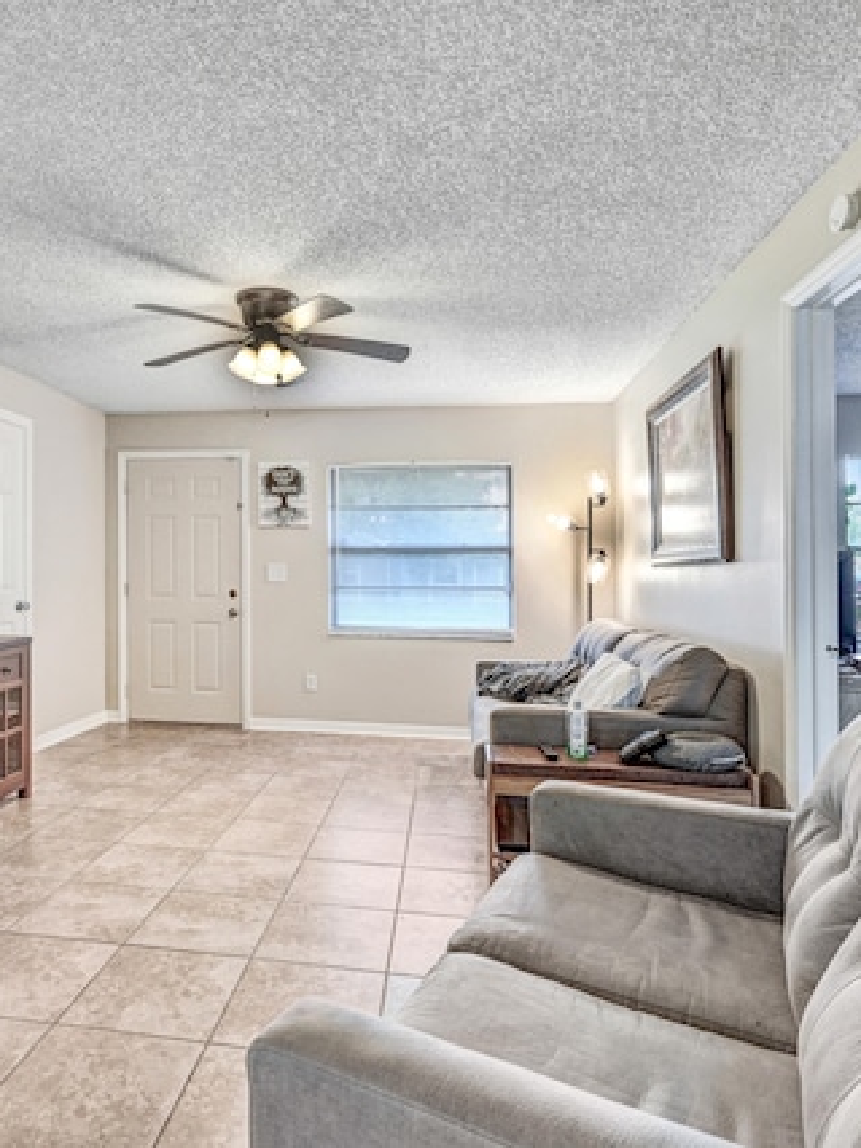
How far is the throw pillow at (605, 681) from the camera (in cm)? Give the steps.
Endpoints: (572, 689), (643, 689)
Actual size ≈ 30.5 cm
Size in the image = 643 - 572 = 71 px
Focal length ≈ 770 px
Depth = focal length × actual size / size in the image = 770 × 30.5 / 71 = 330.8 cm
